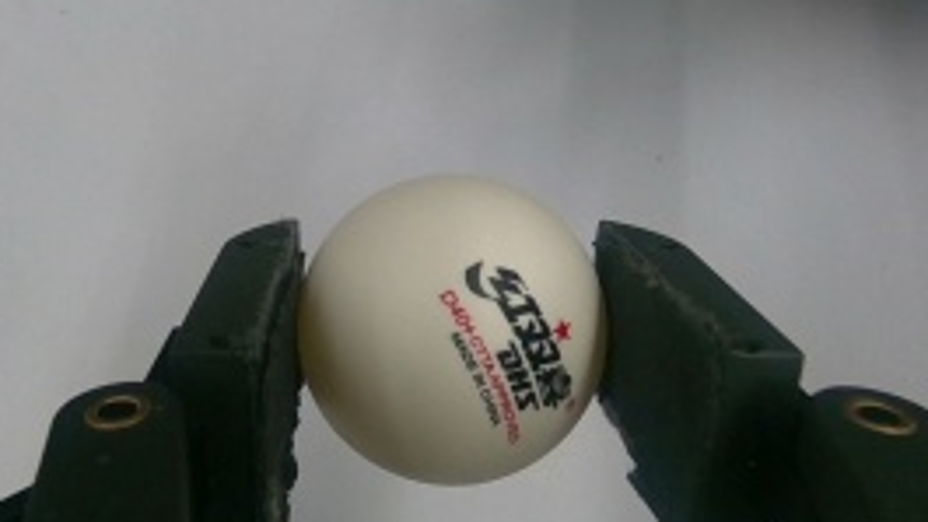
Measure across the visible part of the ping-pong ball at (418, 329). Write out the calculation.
Real size ≈ 3.2 cm
Edge pixels: (299, 329), (604, 329)
Size in the image = 604 - 299 = 305 px
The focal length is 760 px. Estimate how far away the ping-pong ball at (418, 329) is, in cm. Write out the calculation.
Depth = focal length · real size / size in the image = 760 · 3.2 / 305 = 8.0 cm
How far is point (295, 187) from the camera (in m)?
0.281
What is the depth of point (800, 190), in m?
0.257
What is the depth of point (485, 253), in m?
0.076
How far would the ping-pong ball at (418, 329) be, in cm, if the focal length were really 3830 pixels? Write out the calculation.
Depth = focal length · real size / size in the image = 3830 · 3.2 / 305 = 40.2 cm
